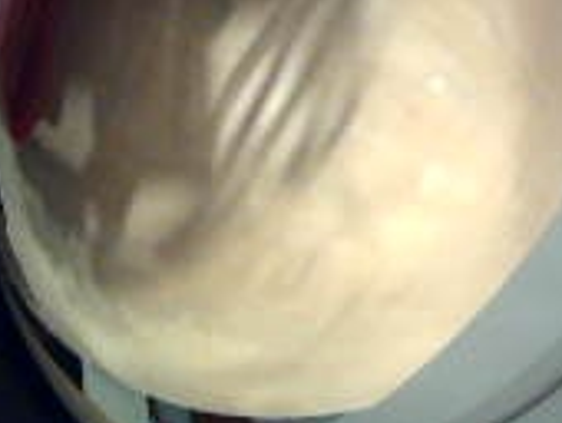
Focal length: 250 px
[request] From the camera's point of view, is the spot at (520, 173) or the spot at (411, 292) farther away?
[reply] The spot at (411, 292)
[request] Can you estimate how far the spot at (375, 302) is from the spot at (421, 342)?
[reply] 4.2 inches
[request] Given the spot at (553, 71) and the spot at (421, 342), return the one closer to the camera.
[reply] The spot at (553, 71)
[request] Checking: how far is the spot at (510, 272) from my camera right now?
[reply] 6.4 inches
